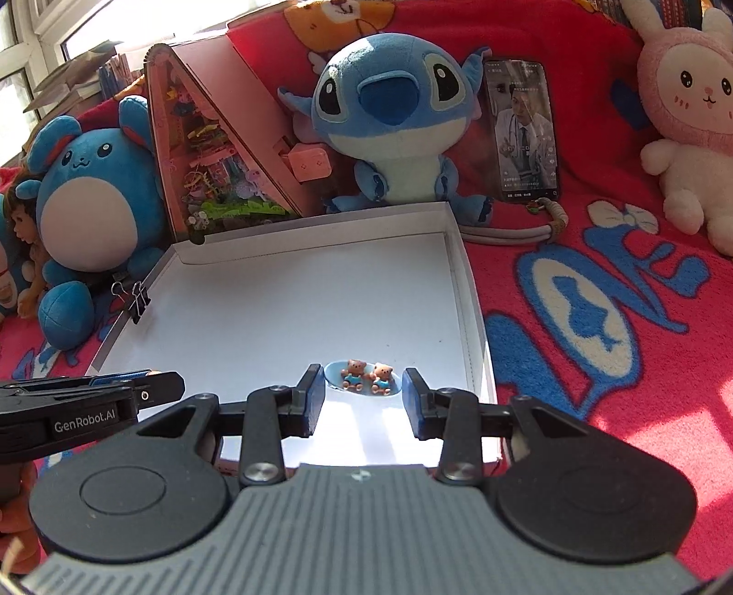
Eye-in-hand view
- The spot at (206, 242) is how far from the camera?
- Its depth is about 33.9 cm.
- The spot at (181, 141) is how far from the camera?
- Around 28.9 cm.
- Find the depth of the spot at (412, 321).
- The spot at (412, 321) sits about 24.2 cm away.
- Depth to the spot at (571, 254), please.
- Roughly 25.9 cm from the viewpoint.
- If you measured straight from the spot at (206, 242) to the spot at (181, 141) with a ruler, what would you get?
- Roughly 11.3 cm.
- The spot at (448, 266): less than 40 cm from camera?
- yes
